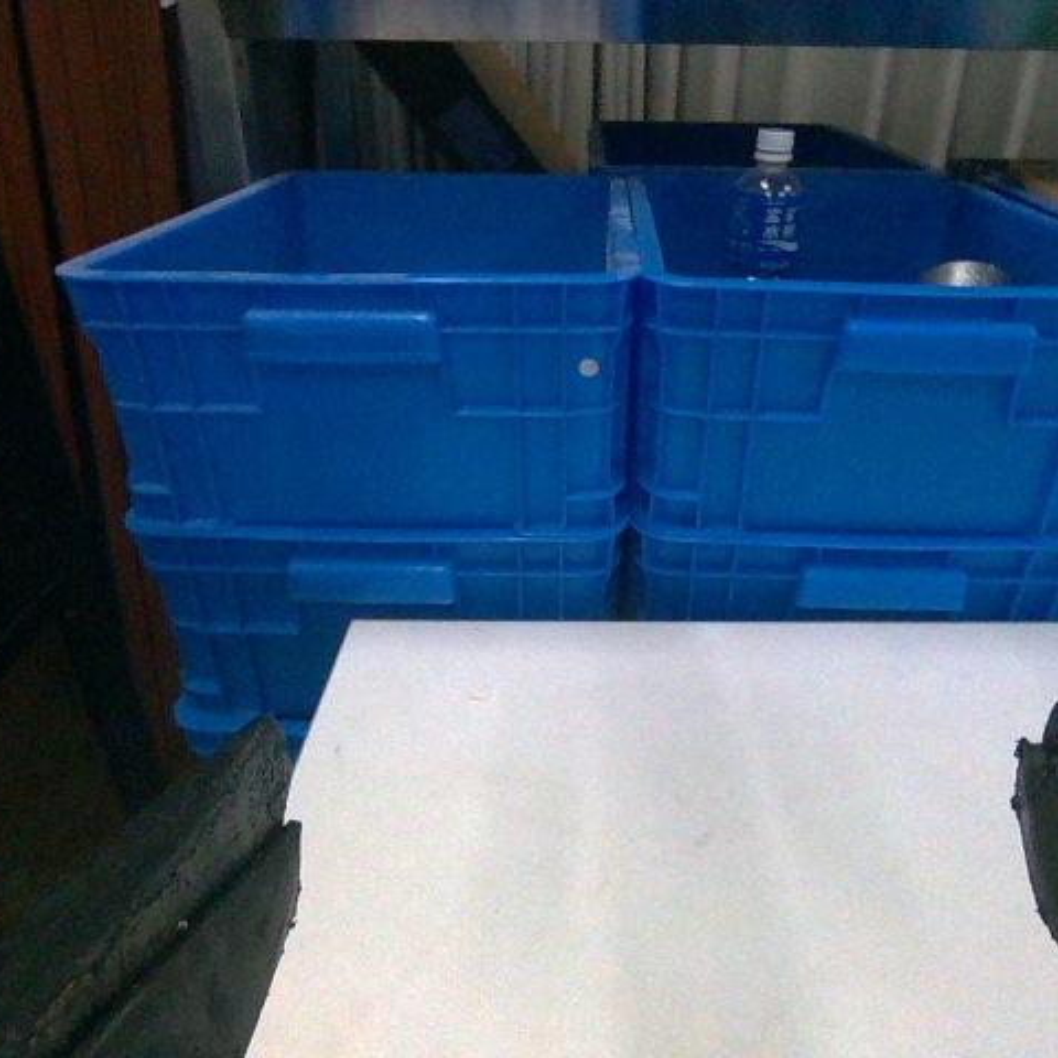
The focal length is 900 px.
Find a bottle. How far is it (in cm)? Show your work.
Pixel: (768, 203)
Opposite edges: (731, 200), (800, 204)
Apparent size = √((800 − 731)² + (204 − 200)²) = 69 px
True size ≈ 5.8 cm
Depth = focal length × true size ÷ apparent size = 900 × 5.8 ÷ 69 = 75.7 cm
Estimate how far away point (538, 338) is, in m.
0.483
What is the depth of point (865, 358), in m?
0.476
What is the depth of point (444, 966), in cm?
35.5
